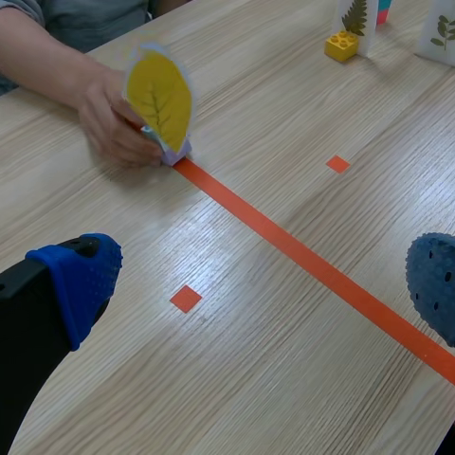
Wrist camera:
How much jaw opening does the card require?
1) 0.068 m 2) 0.044 m 3) 0.103 m 4) 0.029 m
1) 0.068 m
Where along the depth axis is the card, counting from the camera?
1) 0.547 m 2) 0.316 m 3) 0.947 m 4) 0.182 m
2) 0.316 m
